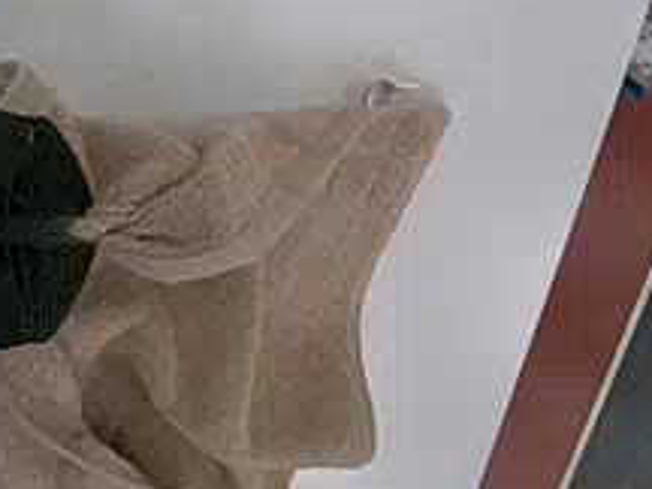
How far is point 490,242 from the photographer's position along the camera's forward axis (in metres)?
0.464

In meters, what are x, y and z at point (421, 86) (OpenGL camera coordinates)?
(0.052, 0.088, -0.361)

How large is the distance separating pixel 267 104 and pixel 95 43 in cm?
8.5

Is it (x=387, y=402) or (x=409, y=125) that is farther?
(x=387, y=402)

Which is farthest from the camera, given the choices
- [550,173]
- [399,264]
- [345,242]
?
[550,173]

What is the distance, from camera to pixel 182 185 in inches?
9.35

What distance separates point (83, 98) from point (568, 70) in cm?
32.8

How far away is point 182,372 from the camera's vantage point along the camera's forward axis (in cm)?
28.1

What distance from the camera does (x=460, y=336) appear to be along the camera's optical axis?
48.9 centimetres

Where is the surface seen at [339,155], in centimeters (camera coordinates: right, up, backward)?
(0.6, 4.3, -31.7)

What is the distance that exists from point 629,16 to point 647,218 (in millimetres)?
2447

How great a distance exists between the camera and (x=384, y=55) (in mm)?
336

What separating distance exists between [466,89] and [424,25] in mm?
56

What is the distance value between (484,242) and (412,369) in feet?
0.337

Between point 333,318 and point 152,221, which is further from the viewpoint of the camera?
point 333,318

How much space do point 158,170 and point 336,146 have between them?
0.351 ft

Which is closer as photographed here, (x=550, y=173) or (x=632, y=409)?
(x=550, y=173)

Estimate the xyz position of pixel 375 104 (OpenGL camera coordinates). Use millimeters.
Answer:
(26, 74, -342)

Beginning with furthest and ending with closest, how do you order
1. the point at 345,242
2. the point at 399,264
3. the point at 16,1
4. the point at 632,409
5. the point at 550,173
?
the point at 632,409
the point at 550,173
the point at 399,264
the point at 345,242
the point at 16,1

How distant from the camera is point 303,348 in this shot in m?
0.358

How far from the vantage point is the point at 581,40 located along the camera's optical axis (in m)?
0.437

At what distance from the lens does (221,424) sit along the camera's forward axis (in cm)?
28.6

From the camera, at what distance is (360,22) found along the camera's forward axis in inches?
12.51
